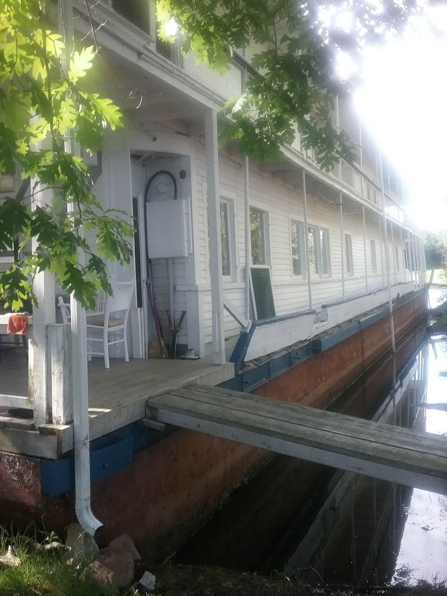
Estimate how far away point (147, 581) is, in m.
3.27
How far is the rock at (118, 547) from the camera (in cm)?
353.5
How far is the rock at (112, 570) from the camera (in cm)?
320.1
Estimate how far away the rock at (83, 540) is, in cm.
335.9
